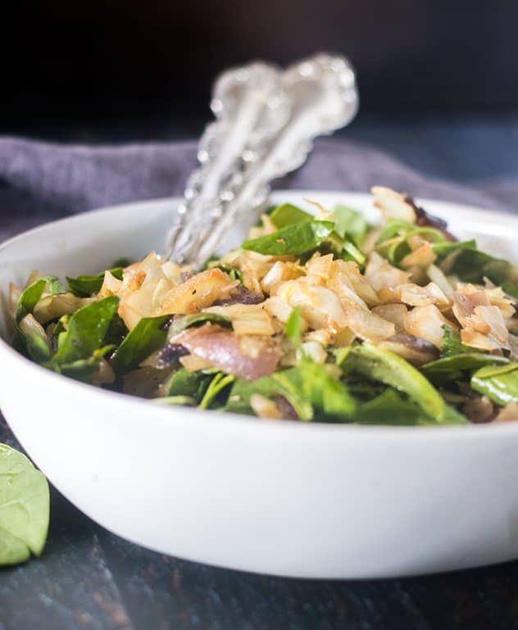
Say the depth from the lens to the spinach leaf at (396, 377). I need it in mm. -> 497 mm
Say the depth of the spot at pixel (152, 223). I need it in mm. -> 716 mm
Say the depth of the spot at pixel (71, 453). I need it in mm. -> 481 mm
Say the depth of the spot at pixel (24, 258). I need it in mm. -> 619 mm
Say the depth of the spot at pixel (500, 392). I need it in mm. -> 505 mm
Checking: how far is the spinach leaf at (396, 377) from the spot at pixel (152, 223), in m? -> 0.252 m
